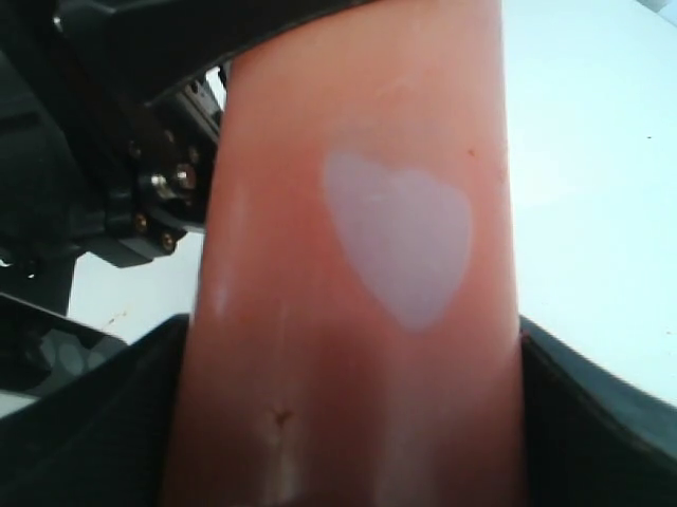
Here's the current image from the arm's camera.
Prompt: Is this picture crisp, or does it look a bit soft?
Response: It looks rather soft, with the nearest parts noticeably blurry.

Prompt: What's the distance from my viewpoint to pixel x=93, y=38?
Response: 9.9 cm

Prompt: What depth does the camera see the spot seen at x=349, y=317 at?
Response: 8.3 cm

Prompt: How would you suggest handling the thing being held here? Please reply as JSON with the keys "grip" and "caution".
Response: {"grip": "hold it gently from both sides", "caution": "avoid squeezing hard, as it may dent or slip"}

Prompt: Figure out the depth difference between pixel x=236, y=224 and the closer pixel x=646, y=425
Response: 2.6 cm

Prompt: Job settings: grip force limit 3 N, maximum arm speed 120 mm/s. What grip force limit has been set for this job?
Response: The grip force limit is set to 3 N.

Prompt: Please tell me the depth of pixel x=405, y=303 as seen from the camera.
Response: 8.4 cm

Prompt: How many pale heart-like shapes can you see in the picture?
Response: There is one pale heart-like shape.

